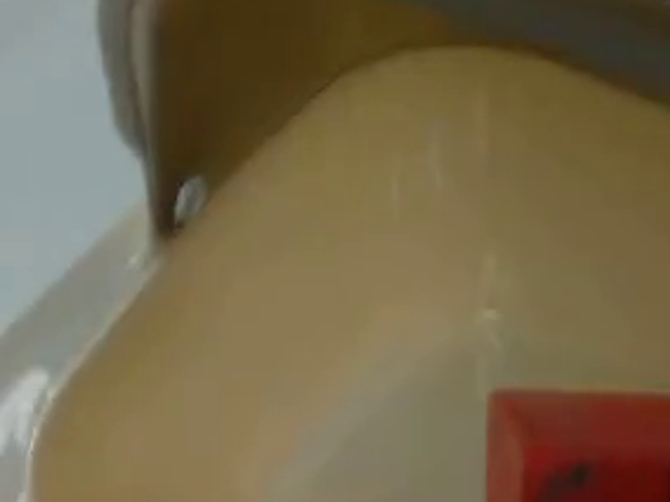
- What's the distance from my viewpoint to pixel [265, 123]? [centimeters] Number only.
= 40.8
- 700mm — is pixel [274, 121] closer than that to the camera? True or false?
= True
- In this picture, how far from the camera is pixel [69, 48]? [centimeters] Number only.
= 64.5
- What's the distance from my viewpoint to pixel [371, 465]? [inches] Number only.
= 18.9
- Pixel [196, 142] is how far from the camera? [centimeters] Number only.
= 37.0
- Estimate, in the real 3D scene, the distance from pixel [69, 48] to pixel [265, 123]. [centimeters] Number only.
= 26.3
